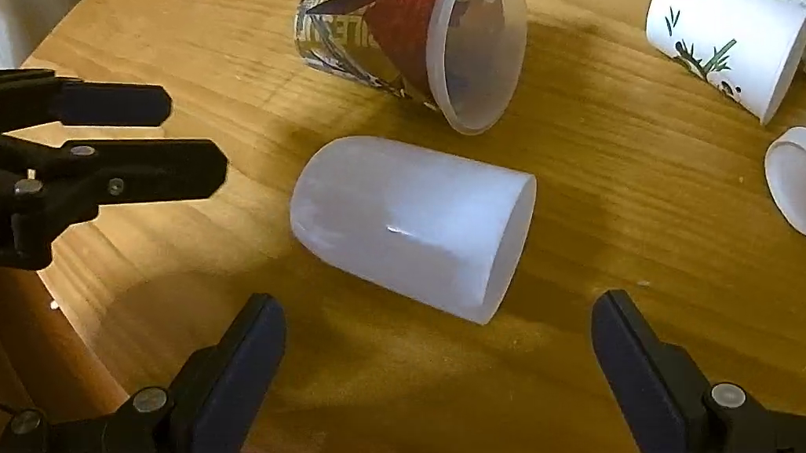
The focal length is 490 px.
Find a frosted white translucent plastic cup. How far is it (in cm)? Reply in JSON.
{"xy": [431, 225], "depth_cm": 16.7}
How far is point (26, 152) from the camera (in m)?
0.089
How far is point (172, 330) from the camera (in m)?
0.216
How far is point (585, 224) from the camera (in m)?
0.219
